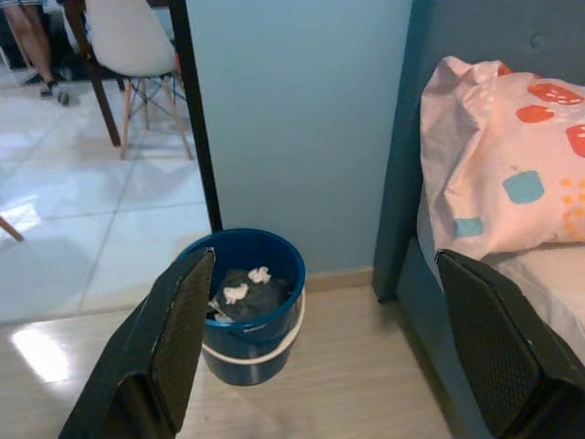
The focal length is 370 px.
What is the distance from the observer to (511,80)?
0.61m

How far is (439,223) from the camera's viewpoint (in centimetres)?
56.5

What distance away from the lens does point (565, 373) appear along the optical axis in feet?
0.21

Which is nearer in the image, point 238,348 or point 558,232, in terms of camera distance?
point 558,232

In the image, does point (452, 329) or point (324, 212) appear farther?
point (324, 212)

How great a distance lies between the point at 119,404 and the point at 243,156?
2.539ft

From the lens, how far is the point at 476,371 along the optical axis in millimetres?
86

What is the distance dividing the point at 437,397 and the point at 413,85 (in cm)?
70.2

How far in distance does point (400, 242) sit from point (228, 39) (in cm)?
58.0

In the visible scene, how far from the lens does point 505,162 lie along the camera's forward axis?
0.52 meters

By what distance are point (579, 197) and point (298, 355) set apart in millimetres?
708

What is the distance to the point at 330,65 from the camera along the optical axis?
0.71 m

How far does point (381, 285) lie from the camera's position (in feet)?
3.35

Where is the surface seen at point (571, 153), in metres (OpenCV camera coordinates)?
(0.395, -0.088, 0.522)

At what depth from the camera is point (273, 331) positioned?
75.9 cm

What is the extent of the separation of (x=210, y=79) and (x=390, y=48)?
348mm

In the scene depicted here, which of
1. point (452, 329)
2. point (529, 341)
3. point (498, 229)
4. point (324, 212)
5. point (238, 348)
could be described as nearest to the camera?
point (529, 341)

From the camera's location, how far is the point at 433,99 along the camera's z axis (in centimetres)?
64.0

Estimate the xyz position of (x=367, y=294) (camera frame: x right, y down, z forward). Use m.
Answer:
(0.229, 0.240, 1.118)

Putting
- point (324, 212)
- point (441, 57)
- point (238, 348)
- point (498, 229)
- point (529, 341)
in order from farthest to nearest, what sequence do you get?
point (324, 212) > point (238, 348) > point (441, 57) > point (498, 229) > point (529, 341)

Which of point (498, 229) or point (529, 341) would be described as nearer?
point (529, 341)

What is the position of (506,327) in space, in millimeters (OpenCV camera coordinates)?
(44, 23, 75)

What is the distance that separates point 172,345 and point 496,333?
6.8 centimetres
